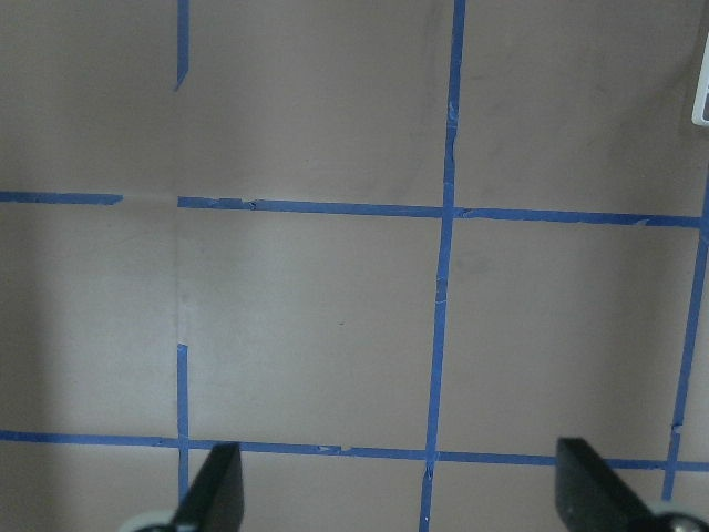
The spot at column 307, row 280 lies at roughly 48.6cm from the camera.
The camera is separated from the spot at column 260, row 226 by 47.9cm.
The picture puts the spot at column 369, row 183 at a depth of 47.1cm.
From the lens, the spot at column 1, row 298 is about 49.3cm away.
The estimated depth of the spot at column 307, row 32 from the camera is 45.3cm.
